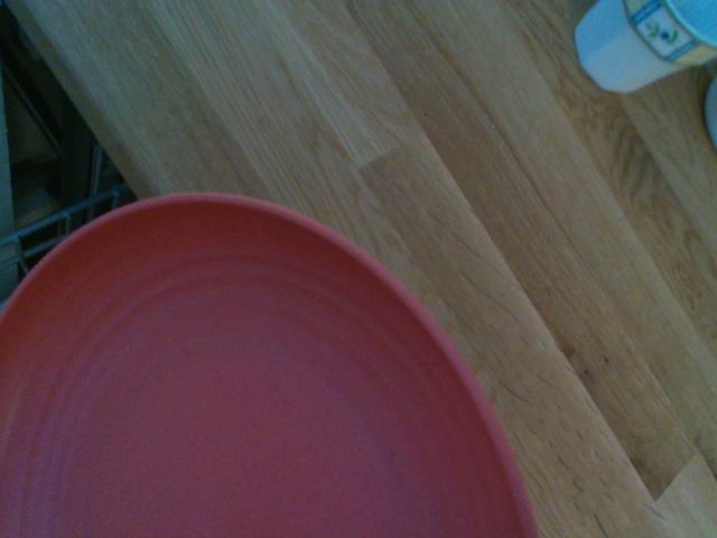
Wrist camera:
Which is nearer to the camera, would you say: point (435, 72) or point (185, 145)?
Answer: Point (185, 145).
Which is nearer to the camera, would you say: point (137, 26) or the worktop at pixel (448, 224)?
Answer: Point (137, 26).
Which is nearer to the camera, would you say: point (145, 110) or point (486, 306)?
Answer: Point (145, 110).
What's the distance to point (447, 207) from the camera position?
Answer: 376 mm.
